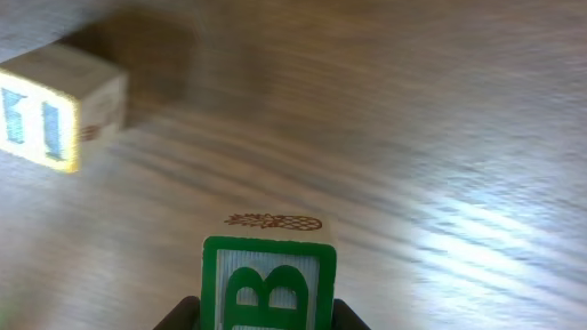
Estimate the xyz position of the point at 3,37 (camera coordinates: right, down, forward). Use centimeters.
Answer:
(-10.9, -4.9, 13.2)

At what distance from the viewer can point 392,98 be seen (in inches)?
5.00

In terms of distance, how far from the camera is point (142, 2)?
0.120 m

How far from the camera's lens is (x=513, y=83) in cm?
12.0

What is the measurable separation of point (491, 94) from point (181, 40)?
10.2 centimetres

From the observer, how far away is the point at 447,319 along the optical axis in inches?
7.05

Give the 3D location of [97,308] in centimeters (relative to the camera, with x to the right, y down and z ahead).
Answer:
(-12.3, 9.1, 21.9)

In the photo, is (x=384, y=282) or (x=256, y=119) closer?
(x=256, y=119)

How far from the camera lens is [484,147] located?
13.2 centimetres

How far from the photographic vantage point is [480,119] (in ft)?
0.416

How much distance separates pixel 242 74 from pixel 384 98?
49mm

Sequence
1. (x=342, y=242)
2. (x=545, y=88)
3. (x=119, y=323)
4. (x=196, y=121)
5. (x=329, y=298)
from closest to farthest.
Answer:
(x=329, y=298), (x=545, y=88), (x=196, y=121), (x=342, y=242), (x=119, y=323)

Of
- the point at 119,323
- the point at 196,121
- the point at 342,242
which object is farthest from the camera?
the point at 119,323

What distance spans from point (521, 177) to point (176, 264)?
0.512 ft

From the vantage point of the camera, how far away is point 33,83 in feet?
0.346

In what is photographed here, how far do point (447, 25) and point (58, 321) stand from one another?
28.1cm

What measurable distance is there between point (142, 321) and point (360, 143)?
0.178m

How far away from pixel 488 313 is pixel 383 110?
113 millimetres

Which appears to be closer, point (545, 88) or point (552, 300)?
point (545, 88)

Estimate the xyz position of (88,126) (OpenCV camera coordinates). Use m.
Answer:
(-0.068, -0.013, 0.118)

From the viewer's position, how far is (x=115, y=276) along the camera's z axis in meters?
0.199

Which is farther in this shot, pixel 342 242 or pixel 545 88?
pixel 342 242

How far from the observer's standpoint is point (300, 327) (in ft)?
0.254
